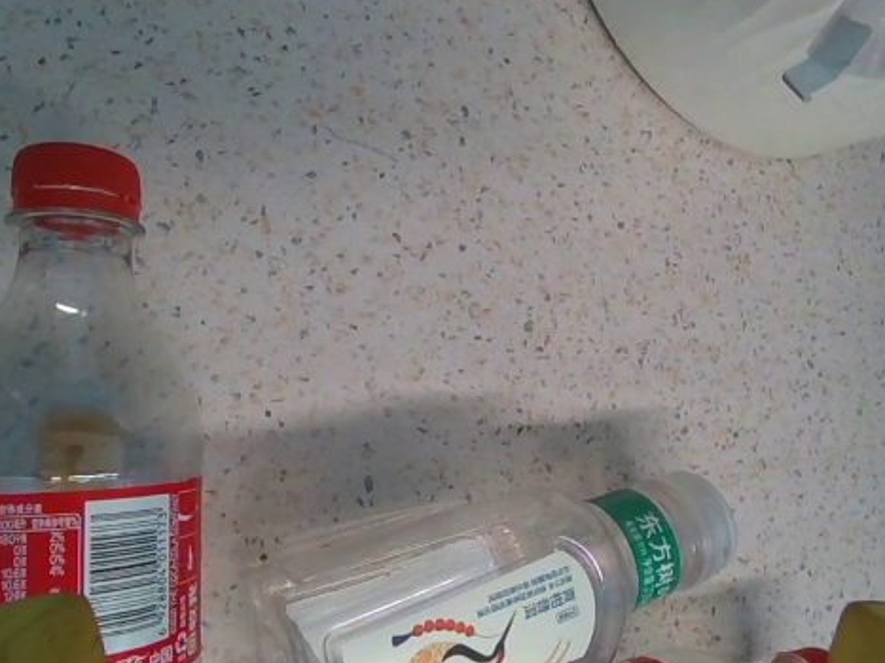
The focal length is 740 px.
### If the photo were flipped upside down, which of the white-labelled bottle at (480, 631) or the red-capped bottle at (71, 465) would end up nearer the bottom edge?
A. the white-labelled bottle
B. the red-capped bottle
B

### If this photo were printed on thin paper and viewed from the back against a light, which side would the red-capped bottle at (71, 465) be on, left or right?
A. right
B. left
A

### In a Cartesian frame with y pointing up over the image, would subtracting the y of the red-capped bottle at (71, 465) from the y of the white-labelled bottle at (480, 631) give a negative or positive number?
A. negative
B. positive
A

### If this photo were printed on clear film and viewed from the front, would the white-labelled bottle at (480, 631) be on the right or left of the red-capped bottle at (71, 465)?
A. left
B. right
B

